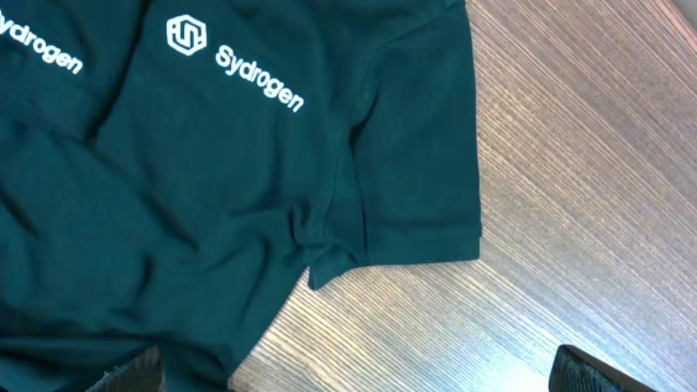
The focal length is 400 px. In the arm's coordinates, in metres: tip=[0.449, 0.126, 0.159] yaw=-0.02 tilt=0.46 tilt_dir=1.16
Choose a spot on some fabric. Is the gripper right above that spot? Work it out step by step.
Fabric: pixel (220, 142)
Going straight down, the gripper lands at: (313, 272)
Offset right in the image ≈ -0.055 m
Offset up in the image ≈ 0.077 m
Image right, in the arm's axes = (cos(yaw), sin(yaw)) = (cos(-0.02), sin(-0.02)) = (1.000, -0.020)
Image up, in the arm's axes = (-sin(yaw), cos(yaw)) = (0.020, 1.000)
Move = offset right × image right + offset up × image up = -0.055 × (1.000, -0.020) + 0.077 × (0.020, 1.000) = (-0.053, 0.078) m
New position = tip + move = (0.449, 0.126) + (-0.053, 0.078) = (0.396, 0.204) m
Distance to move = √((-0.053)² + 0.078²) = 0.094 m
Lined up (within 0.02 m)? 0.094 ≥ 0.02, so no
